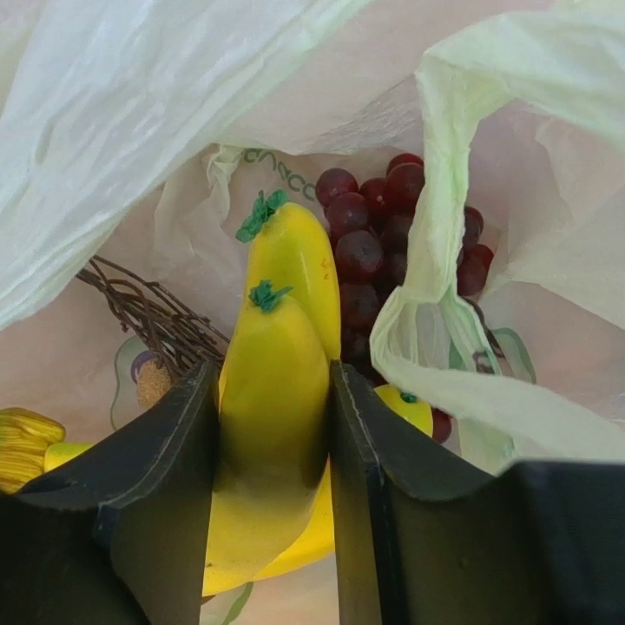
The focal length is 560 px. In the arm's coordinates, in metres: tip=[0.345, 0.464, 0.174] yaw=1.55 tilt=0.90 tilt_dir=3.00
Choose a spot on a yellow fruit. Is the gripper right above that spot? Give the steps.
Yellow fruit: pixel (289, 248)
Where the gripper would land: (266, 374)
Error right in the picture ≈ 0.003 m
Error up in the picture ≈ 0.032 m
Picture right, in the arm's axes = (cos(yaw), sin(yaw)) = (cos(1.55), sin(1.55)) = (0.021, 1.000)
Picture up, in the arm's axes = (-sin(yaw), cos(yaw)) = (-1.000, 0.021)
Move = error right * picture right + error up * picture up = 0.003 * (0.021, 1.000) + 0.032 * (-1.000, 0.021) = (-0.032, 0.004) m
Target = tip + move = (0.345, 0.464) + (-0.032, 0.004) = (0.313, 0.468) m
Distance to move = sqrt((-0.032)^2 + 0.004^2) = 0.032 m
Lined up (within 0.02 m)? 0.032 >= 0.02, so no
